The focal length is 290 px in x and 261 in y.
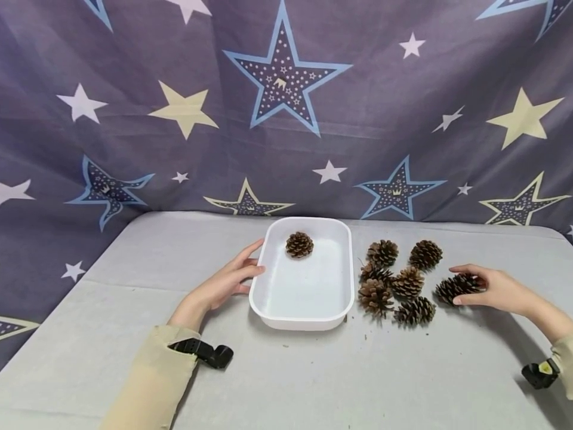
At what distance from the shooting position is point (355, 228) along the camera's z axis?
653 mm

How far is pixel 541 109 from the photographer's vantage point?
434mm

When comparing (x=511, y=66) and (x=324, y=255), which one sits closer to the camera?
(x=511, y=66)

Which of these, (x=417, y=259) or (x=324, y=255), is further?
(x=324, y=255)

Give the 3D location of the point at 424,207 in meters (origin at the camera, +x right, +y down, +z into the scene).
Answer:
(0.315, -0.018, 0.624)

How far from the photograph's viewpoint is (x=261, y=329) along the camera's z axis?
0.471 meters

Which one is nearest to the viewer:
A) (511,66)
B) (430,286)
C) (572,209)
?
(511,66)

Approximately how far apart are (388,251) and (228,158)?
1.209ft

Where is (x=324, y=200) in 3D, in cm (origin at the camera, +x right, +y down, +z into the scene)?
(8.3, -3.4, 63.2)

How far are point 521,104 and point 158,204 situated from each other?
2.568 feet

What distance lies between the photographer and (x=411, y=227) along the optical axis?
0.645 metres

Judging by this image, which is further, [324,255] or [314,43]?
[324,255]

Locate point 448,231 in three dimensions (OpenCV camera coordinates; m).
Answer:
(0.371, 0.042, 0.618)

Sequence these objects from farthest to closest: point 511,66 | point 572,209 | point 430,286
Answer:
point 572,209 → point 430,286 → point 511,66

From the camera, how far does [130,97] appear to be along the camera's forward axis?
52.4 cm

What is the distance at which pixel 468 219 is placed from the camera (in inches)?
24.70

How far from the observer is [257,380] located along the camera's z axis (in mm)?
413

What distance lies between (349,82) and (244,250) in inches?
13.78

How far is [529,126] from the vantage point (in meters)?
0.451

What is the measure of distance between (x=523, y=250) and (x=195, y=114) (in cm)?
71.9

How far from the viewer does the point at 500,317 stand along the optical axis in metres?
0.446

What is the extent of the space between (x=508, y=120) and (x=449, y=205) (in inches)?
8.63

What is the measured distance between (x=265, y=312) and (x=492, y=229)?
1.804ft
